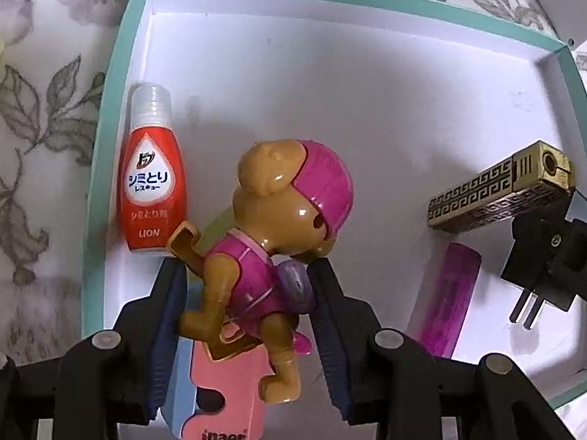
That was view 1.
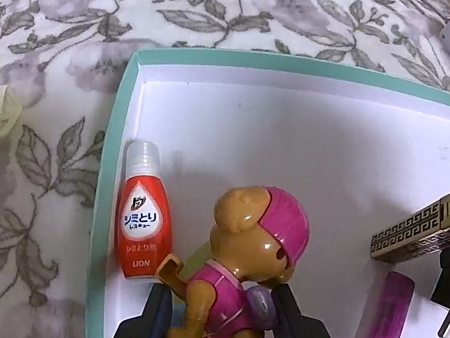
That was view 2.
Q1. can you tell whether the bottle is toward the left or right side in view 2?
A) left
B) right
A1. A

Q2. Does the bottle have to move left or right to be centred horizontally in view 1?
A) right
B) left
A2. A

